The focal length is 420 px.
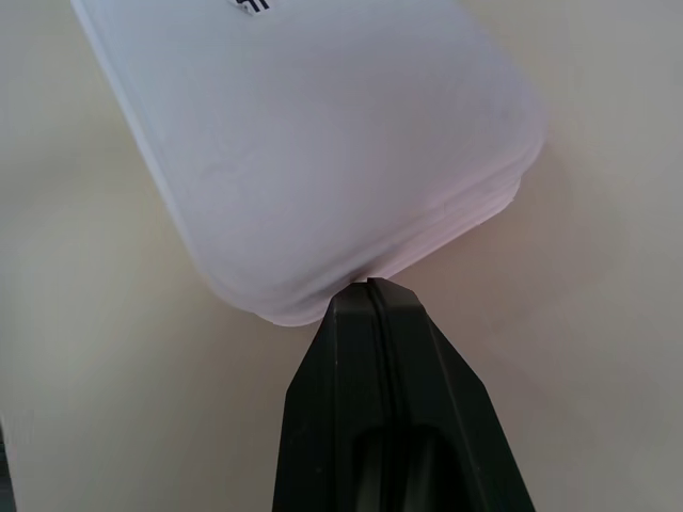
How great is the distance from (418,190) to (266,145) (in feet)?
0.112

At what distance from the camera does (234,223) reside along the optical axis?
0.085 m

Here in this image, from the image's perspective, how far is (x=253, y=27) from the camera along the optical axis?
0.105 meters

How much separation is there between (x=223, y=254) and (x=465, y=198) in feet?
0.166

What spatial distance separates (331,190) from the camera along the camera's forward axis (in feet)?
0.282

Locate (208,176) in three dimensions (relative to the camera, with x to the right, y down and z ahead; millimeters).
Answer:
(-27, -17, 89)

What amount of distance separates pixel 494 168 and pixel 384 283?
1.32 inches

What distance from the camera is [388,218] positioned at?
8.4 cm

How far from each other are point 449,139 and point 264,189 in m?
0.040

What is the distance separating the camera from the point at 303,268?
82mm

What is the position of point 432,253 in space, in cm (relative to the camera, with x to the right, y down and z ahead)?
(2.4, -0.1, 10.3)

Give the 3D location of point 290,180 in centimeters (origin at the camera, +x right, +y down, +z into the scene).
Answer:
(-0.9, -1.6, 8.7)

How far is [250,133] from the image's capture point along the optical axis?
92mm

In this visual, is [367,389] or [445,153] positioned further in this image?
[445,153]

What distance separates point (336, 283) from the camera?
85 millimetres

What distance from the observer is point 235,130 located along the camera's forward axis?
9.3cm

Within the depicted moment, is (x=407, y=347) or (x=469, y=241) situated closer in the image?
(x=407, y=347)

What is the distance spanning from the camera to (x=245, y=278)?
0.271 ft
